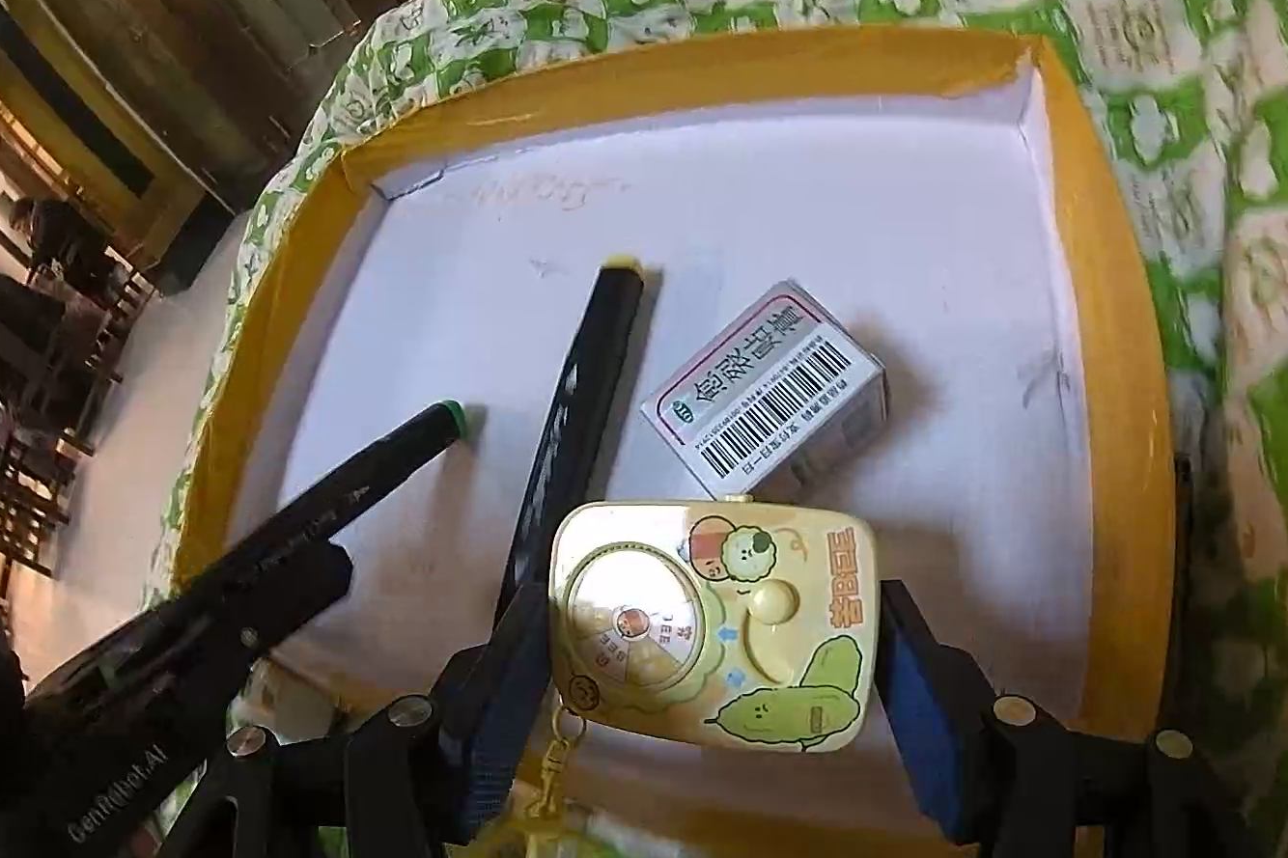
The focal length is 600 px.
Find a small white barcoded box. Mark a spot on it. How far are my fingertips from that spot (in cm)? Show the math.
Where the fingertips would meet: at (710, 610), depth ≈ 12.9 cm
Small white barcoded box: at (766, 389), depth ≈ 13.0 cm
Forward = object depth - fingertip depth = 13.0 - 12.9 = 0.1 cm
Right of the fingertips ≈ 1.2 cm
Down from the fingertips ≈ -4.9 cm
Straight-line distance = √(forward² + right² + down²) = √(0.1² + 1.2² + (-4.9)²) = 5.0 cm
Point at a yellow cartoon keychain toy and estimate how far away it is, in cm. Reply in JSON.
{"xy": [714, 622], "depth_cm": 10.0}
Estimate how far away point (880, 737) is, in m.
0.127
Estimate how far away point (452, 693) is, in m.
0.080
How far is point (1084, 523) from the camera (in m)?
0.125
